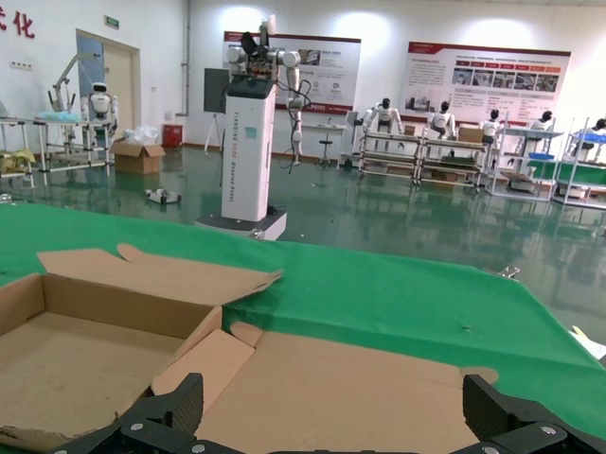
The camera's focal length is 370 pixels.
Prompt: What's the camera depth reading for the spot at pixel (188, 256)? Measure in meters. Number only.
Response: 0.70

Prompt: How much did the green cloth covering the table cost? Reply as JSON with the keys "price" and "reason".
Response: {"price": null, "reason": "The photo doesn't show what the cloth cost."}

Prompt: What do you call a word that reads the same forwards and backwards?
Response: It is called a palindrome.

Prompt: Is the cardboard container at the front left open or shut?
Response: Open

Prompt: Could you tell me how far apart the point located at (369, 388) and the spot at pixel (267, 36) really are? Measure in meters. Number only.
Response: 2.65

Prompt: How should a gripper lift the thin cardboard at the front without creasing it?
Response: Grip it gently by an edge and lift it slowly so it doesn't bend.

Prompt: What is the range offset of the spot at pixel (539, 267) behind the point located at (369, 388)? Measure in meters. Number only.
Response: 2.68

